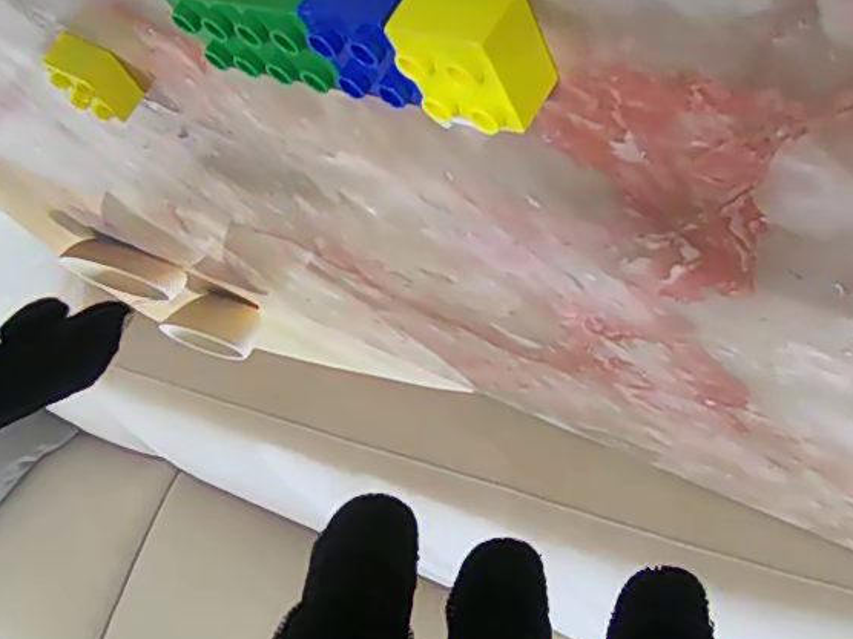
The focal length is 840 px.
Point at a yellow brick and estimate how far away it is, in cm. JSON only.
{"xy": [465, 37], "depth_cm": 19.7}
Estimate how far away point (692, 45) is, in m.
0.19
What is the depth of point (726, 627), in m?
0.51
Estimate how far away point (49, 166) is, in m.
0.67
